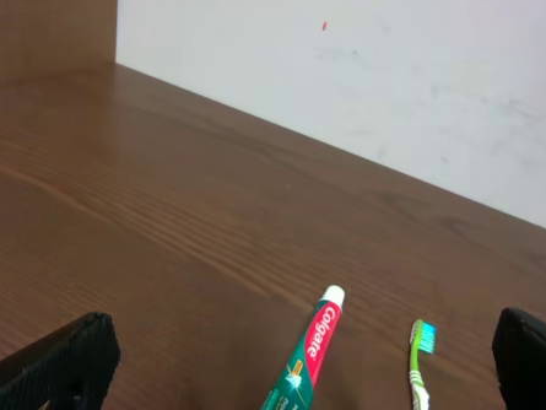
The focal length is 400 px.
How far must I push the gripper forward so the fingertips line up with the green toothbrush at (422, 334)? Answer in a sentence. Only counting the approach direction, the green toothbrush at (422, 334) is forward of the fingertip plane by 6.8 inches.
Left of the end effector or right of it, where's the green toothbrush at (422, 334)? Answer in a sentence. With respect to the fingers, the green toothbrush at (422, 334) is located on the right.
